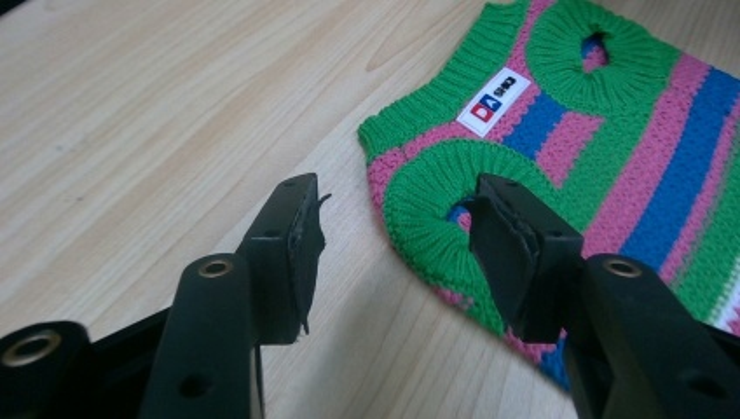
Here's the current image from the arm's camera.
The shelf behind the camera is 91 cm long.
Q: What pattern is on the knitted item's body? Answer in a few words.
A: Colorful stripes
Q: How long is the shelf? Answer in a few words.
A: 91 cm
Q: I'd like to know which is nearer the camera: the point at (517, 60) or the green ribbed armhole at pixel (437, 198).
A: green ribbed armhole at pixel (437, 198)
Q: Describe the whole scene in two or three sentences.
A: A knitted garment in green, pink and blue lies flat on a light wood-grain surface. It has ribbed green openings and a small white label with red and blue on it. Two black gripper jaws reach in from the bottom of the view.
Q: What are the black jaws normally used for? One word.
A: Gripping
